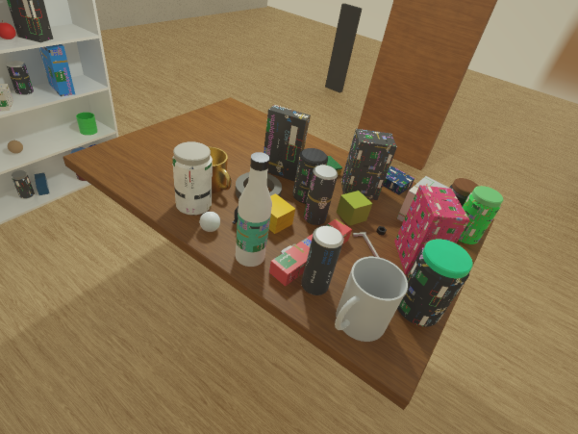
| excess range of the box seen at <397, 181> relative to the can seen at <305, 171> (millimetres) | 145 |
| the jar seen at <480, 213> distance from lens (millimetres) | 811 |
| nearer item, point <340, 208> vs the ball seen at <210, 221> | ball seen at <210, 221> |
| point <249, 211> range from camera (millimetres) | 639 |
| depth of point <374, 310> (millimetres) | 579 |
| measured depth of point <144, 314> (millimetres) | 1377 |
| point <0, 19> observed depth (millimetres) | 1439 |
